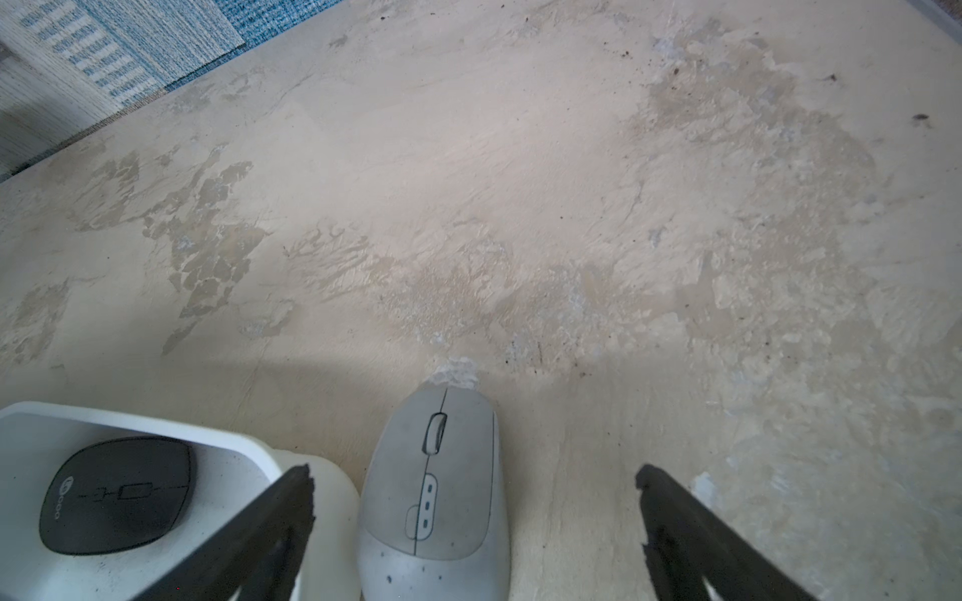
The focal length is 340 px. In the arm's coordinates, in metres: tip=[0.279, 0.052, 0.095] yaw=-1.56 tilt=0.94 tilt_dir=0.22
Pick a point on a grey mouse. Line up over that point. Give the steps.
Grey mouse: at (431, 494)
Spot straight below the gripper: (522, 483)
Offset right in the image: about -0.033 m
Offset up in the image: about -0.004 m
Image right, in the arm's axes = (cos(yaw), sin(yaw)) = (cos(-1.56), sin(-1.56)) = (0.011, -1.000)
Image up, in the arm's axes = (-sin(yaw), cos(yaw)) = (1.000, 0.011)
Move = offset right * image right + offset up * image up = -0.033 * (0.011, -1.000) + (-0.004) * (1.000, 0.011) = (-0.004, 0.033) m
Goal = tip + move = (0.279, 0.052) + (-0.004, 0.033) = (0.275, 0.085) m
Length of the move = sqrt((-0.004)^2 + 0.033^2) = 0.033 m
Lined up to begin with (within 0.02 m)? 0.033 >= 0.02, so no
